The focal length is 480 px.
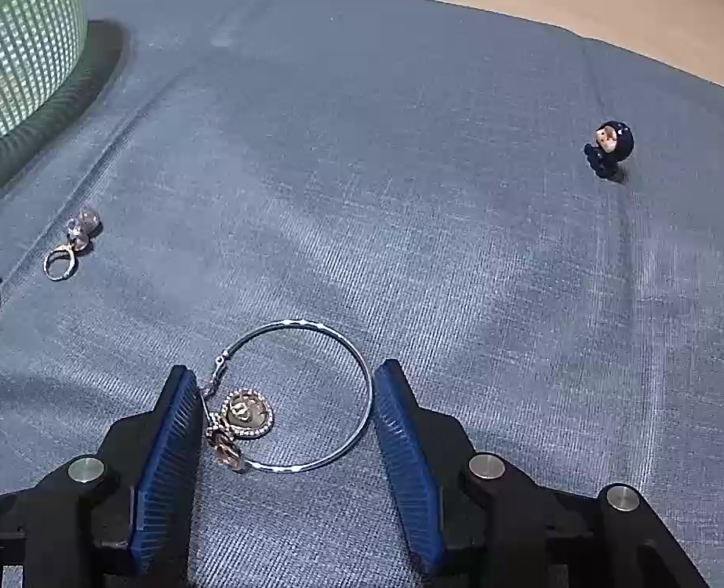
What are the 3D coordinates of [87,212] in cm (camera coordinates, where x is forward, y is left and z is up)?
(14.2, 9.2, 2.7)

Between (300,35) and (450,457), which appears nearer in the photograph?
(450,457)

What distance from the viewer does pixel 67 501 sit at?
0.203 ft

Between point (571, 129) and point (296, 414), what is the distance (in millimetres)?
153

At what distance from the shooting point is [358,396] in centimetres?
11.3

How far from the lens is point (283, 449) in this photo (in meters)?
0.104

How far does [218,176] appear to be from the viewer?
6.07 inches

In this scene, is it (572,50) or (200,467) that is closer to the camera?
(200,467)

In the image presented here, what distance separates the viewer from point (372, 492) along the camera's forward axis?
9.9 cm

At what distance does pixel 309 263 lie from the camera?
0.442ft

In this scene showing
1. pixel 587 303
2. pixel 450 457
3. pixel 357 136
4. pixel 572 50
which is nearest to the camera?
pixel 450 457

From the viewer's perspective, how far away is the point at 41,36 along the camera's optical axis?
150 millimetres

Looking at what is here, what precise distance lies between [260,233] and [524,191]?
0.088m

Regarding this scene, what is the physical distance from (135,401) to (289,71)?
0.504 ft

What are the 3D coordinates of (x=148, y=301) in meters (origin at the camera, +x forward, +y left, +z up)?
(0.125, 0.059, -0.003)

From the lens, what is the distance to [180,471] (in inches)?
3.51

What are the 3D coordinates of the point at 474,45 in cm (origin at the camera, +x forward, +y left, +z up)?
(21.3, -6.1, 12.1)

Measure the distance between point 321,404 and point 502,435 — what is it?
4.3 cm

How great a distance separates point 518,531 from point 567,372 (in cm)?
6.0

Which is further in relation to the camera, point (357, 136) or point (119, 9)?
point (119, 9)

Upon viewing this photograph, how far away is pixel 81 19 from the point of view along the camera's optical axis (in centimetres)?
18.4

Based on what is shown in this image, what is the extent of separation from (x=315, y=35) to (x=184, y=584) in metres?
0.233

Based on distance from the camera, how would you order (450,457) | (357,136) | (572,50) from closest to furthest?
1. (450,457)
2. (357,136)
3. (572,50)
